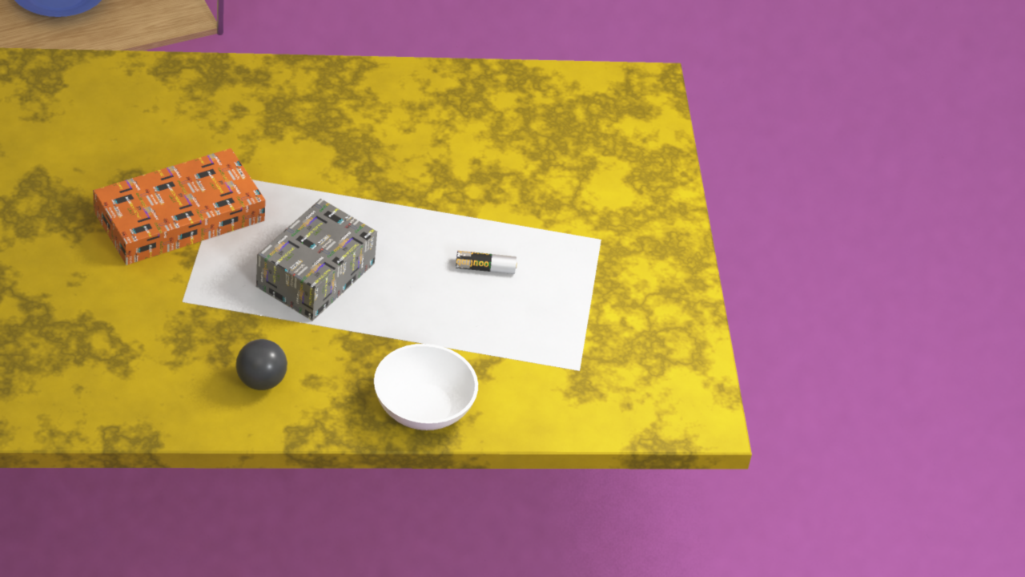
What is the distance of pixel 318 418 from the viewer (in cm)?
276.4

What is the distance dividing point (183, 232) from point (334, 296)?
0.629 ft

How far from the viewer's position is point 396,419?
273.7 cm

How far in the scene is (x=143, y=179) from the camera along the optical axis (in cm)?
293.4

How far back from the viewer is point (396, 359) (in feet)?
9.163

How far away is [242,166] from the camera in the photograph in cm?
296.5

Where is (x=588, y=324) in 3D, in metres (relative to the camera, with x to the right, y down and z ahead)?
(0.087, 0.041, 2.900)

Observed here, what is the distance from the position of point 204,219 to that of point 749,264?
1.260 meters

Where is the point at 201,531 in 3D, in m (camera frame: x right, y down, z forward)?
(-0.431, 0.336, 3.475)

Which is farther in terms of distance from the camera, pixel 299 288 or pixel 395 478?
pixel 395 478

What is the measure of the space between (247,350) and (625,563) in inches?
36.88

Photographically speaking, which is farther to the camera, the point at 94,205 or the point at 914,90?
the point at 914,90

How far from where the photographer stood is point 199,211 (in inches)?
114.51

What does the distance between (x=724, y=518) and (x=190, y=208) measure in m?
1.042

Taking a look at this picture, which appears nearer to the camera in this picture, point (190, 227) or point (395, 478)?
point (190, 227)

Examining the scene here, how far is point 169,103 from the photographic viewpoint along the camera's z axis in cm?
307.9

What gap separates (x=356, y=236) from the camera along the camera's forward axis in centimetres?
288.0
